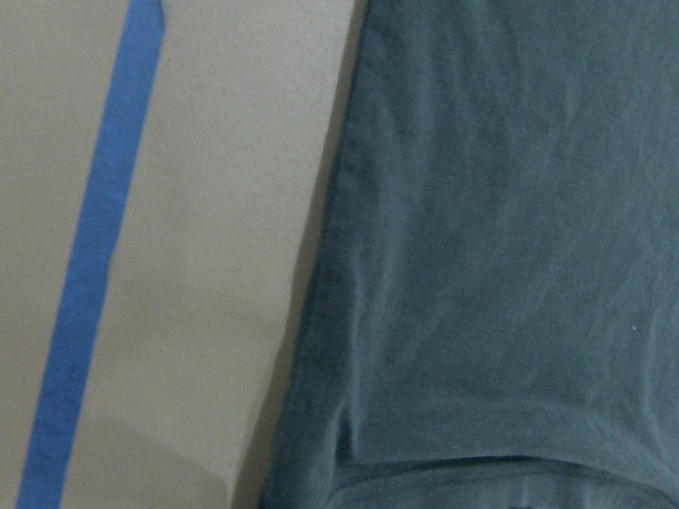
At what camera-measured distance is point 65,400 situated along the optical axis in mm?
125

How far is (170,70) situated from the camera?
0.427 feet

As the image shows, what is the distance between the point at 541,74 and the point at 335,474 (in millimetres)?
160

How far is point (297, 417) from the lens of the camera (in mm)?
151

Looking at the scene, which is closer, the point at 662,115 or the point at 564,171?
the point at 564,171

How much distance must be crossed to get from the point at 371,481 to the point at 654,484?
0.509 ft

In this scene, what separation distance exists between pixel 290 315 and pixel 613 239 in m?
0.145

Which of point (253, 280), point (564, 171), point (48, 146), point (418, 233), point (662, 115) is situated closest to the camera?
point (48, 146)

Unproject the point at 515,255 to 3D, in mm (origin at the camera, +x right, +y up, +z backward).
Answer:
(65, 1, -184)

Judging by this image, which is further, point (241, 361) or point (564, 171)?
point (564, 171)

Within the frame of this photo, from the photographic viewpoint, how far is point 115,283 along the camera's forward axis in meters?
0.128

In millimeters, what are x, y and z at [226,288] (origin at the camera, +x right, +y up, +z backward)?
(-32, -9, -140)

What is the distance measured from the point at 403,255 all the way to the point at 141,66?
9.4 centimetres

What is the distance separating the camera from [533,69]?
182mm

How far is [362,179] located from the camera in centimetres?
15.5

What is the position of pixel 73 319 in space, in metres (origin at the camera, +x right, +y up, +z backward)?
(-0.067, -0.016, -0.125)

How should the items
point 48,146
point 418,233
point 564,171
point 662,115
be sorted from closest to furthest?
1. point 48,146
2. point 418,233
3. point 564,171
4. point 662,115

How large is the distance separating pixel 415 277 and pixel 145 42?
10.5 centimetres

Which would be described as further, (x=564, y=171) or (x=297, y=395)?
(x=564, y=171)

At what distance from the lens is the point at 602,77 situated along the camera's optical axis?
19.7 centimetres

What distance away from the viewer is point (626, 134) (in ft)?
0.675

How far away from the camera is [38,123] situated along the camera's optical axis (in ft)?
0.388

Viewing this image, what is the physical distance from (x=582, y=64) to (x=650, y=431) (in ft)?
0.546
